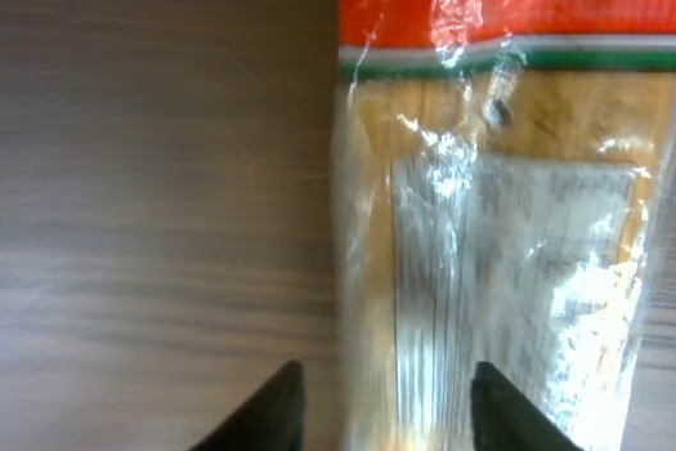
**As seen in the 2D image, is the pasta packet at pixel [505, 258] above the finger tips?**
yes

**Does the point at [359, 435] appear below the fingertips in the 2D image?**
yes

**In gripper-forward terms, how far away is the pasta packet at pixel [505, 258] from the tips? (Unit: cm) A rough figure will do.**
4

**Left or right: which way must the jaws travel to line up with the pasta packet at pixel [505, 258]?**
right

